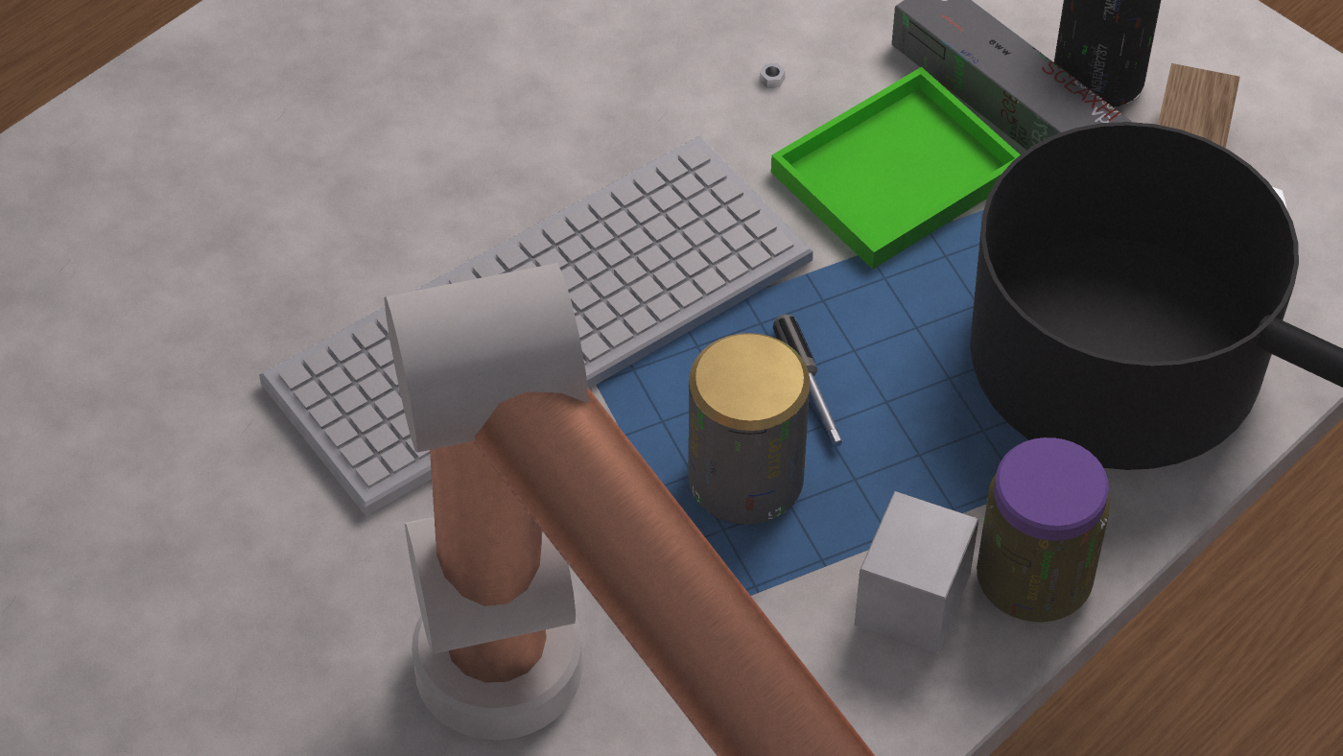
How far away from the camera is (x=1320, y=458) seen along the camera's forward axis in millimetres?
2672

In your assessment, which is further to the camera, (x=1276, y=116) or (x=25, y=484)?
(x=1276, y=116)

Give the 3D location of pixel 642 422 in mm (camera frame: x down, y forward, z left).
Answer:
(29, 1822, 19)

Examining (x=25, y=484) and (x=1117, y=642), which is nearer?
(x=25, y=484)

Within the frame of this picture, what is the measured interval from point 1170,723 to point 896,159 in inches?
30.29

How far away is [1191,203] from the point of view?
186.1cm

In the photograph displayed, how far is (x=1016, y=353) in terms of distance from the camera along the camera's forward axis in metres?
1.760

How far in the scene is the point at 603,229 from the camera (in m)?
1.898

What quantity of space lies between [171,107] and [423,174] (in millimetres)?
193

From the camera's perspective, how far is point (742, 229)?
1.898 metres

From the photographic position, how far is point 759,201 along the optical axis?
6.289ft

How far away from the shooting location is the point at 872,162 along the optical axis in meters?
1.952

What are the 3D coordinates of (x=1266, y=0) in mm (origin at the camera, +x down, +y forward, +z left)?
(-410, 3037, -647)

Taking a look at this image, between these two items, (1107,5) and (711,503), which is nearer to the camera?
(711,503)

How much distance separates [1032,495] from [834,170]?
374mm

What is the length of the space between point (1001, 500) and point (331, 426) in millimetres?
439

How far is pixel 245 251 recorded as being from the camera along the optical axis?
1.909m

